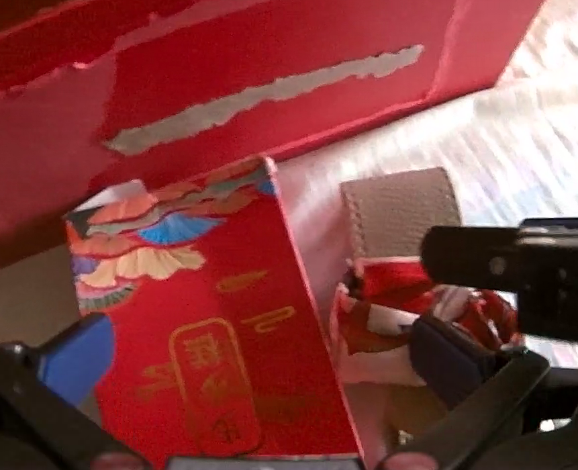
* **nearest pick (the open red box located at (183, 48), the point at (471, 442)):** the point at (471, 442)
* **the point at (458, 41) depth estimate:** 7 in
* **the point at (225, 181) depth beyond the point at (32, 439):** 4 in
